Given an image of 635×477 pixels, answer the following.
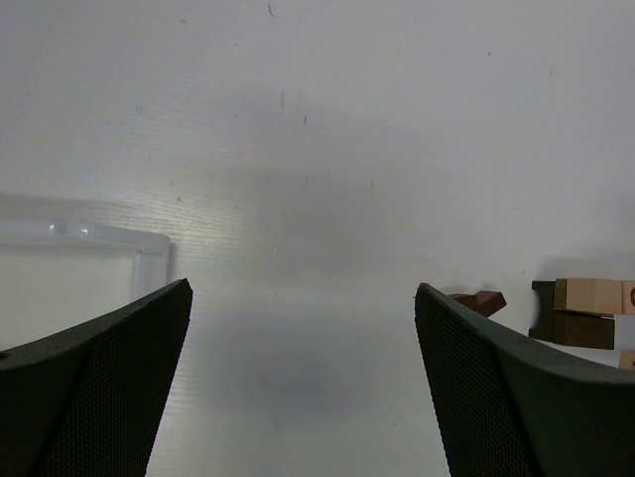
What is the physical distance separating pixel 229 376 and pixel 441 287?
0.213 metres

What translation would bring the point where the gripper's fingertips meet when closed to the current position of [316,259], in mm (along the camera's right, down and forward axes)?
(6, -1, 203)

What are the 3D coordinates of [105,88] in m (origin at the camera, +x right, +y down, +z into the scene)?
(-0.176, -0.127, 0.321)

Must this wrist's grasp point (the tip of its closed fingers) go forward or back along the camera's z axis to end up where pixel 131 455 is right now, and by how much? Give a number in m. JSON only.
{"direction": "back", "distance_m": 0.046}

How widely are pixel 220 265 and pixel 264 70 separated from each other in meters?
0.183

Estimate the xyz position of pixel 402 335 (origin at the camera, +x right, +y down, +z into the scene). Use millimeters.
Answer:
(81, 89, 366)

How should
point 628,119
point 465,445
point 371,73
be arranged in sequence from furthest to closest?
point 628,119 > point 371,73 > point 465,445

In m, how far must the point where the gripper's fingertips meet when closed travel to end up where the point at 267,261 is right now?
0.196

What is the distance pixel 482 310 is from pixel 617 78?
0.346 meters

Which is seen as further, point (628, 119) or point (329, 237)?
point (628, 119)

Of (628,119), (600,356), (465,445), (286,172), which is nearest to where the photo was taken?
(465,445)

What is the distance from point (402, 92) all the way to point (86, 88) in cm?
28.6

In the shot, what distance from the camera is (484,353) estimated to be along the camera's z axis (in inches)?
3.36

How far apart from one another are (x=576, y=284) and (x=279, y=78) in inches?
13.11

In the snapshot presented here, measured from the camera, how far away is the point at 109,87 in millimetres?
322

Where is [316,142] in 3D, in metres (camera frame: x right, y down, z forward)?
(0.000, -0.091, 0.361)

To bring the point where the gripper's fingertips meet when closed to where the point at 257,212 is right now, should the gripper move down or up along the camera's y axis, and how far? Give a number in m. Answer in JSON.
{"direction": "up", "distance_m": 0.043}

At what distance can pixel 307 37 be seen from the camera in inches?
14.50

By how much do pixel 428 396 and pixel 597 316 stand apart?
0.181m

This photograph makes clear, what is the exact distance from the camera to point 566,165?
430 mm

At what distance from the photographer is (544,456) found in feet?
0.216

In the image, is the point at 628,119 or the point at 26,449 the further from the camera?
the point at 628,119

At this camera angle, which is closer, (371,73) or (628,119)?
(371,73)

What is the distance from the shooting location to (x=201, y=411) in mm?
318

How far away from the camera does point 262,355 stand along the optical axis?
334 millimetres

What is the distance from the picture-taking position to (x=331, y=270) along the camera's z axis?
0.355 m

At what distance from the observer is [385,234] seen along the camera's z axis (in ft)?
1.216
